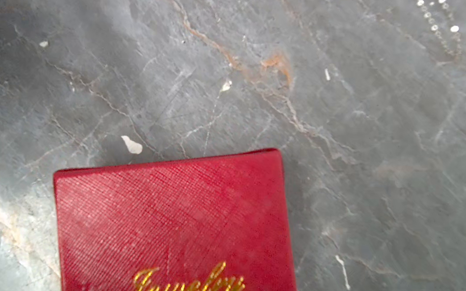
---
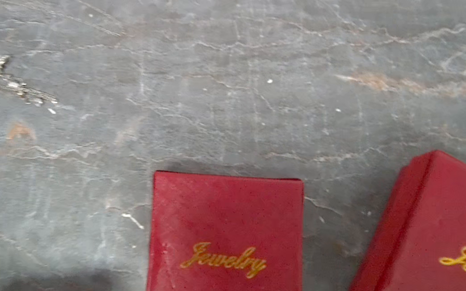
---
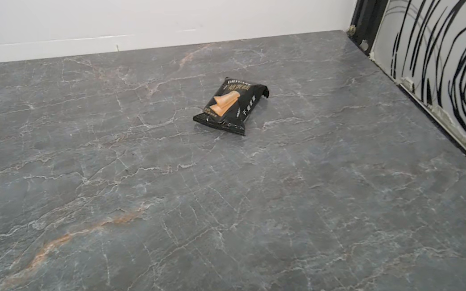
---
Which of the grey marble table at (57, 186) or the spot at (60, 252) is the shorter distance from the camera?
The spot at (60, 252) is in front.
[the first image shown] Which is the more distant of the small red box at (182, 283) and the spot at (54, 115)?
The spot at (54, 115) is farther.
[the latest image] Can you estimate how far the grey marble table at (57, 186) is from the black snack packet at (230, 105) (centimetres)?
Around 16.9 cm, point to point.
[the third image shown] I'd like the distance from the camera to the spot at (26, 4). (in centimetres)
Roughly 39.0 cm.
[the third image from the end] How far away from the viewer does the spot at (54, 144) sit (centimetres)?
I'd estimate 13.4 cm.
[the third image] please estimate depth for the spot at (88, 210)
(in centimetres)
About 22.3 cm.
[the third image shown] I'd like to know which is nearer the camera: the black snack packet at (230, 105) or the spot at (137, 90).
The nearer one is the black snack packet at (230, 105).
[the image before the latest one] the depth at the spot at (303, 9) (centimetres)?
Approximately 21.8 cm.
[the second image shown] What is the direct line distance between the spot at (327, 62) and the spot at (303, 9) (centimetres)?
Looks like 4.0 cm.
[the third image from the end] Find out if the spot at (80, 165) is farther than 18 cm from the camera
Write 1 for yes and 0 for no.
0
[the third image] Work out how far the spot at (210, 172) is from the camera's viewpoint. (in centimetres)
Roughly 25.5 cm from the viewpoint.
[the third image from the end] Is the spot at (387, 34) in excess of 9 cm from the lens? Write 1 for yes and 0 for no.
1
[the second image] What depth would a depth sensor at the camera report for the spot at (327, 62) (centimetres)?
Its depth is about 21.0 cm.
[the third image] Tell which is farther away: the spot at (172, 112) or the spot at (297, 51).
That would be the spot at (297, 51).
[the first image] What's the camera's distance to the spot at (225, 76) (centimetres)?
About 15.2 cm.
